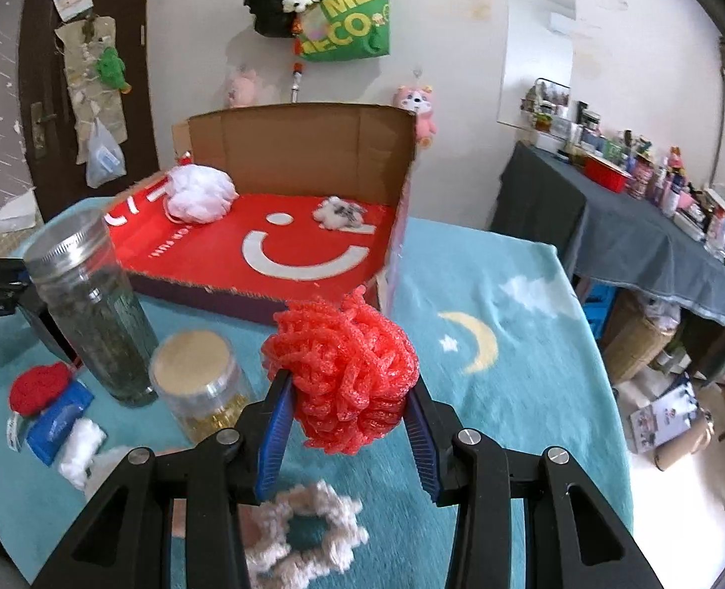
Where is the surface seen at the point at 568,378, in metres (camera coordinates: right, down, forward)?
(0.168, 0.067, 0.203)

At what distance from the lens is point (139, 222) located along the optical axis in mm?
323

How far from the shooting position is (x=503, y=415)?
0.181 metres

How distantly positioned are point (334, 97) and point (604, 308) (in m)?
1.360

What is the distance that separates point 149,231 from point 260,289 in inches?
8.40

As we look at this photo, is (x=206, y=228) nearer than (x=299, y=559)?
No

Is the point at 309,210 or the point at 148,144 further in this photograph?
the point at 148,144

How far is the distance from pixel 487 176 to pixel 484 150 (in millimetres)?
114

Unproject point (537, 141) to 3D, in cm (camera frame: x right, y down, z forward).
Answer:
(67.1, -57.8, 92.5)

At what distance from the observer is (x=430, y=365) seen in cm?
21.5

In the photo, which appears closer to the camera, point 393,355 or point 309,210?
point 393,355

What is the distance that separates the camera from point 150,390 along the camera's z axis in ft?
0.546

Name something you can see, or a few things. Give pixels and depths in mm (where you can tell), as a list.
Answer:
- metal lid (70, 245)
- tan lid (198, 380): 105 mm
- coral-red mesh bath puff (343, 370)
- teal tablecloth (488, 405): 187 mm

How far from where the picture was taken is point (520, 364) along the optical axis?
0.216 metres

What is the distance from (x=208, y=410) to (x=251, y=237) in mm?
259

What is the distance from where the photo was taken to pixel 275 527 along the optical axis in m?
0.110

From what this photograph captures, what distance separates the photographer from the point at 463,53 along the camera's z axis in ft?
2.818

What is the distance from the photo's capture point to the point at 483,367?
214mm
